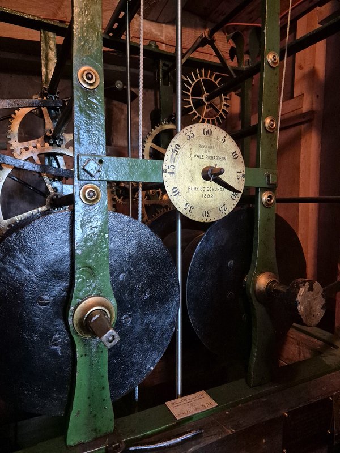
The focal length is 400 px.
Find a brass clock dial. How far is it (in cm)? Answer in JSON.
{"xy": [203, 172], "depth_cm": 73.9}
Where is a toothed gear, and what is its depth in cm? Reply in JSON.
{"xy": [29, 142], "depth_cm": 114.8}
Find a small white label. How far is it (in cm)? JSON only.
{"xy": [191, 405], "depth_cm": 75.5}
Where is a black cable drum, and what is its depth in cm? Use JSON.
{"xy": [228, 281], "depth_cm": 85.3}
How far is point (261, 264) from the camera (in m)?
0.808
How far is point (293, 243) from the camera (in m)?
0.949
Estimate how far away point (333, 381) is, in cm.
84.3
